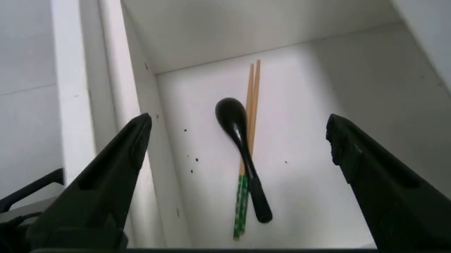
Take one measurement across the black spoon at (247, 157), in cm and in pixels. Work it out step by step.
Physical size ≈ 15.8 cm
Endpoints: (224, 98), (272, 217)
Size in pixels = √((272 − 224)² + (217 − 98)²) = 128 px
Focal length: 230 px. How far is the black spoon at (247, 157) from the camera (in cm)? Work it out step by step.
Depth = focal length × physical size ÷ size in pixels = 230 × 15.8 ÷ 128 = 28.4 cm
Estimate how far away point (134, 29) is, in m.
0.230
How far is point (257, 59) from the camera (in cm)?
33.0
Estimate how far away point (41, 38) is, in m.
0.775
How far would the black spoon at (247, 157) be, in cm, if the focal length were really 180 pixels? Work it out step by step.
Depth = focal length × physical size ÷ size in pixels = 180 × 15.8 ÷ 128 = 22.2 cm
